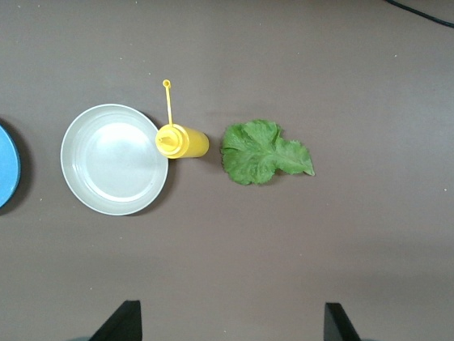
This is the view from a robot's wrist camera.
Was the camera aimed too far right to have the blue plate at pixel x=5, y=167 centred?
yes
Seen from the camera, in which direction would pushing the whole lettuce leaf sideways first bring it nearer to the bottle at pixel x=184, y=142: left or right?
left
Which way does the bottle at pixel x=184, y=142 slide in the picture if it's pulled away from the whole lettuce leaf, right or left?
left
